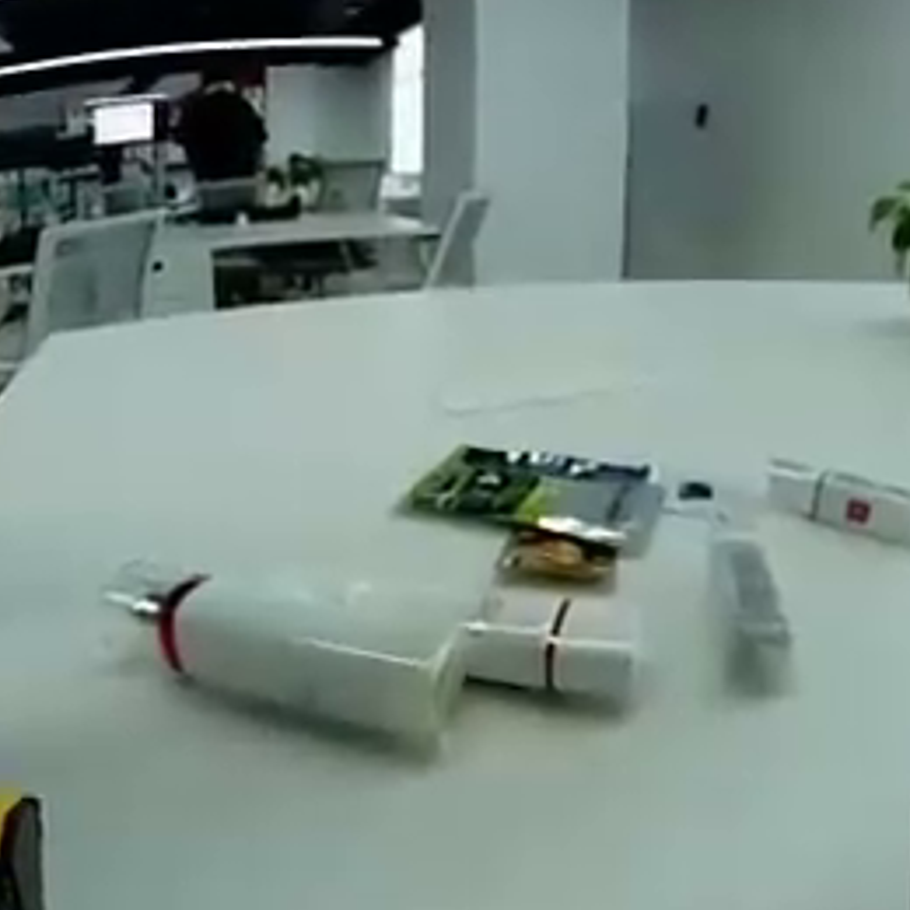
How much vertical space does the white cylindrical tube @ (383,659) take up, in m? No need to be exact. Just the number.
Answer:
0.04
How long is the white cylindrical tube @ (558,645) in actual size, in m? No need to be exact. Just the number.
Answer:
0.07
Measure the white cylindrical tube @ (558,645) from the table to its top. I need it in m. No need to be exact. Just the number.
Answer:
0.03
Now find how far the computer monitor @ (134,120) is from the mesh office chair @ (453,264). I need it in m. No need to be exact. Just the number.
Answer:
3.72
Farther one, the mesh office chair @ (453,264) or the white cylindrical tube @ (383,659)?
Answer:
mesh office chair
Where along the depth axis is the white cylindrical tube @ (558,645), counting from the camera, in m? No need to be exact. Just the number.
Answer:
0.29
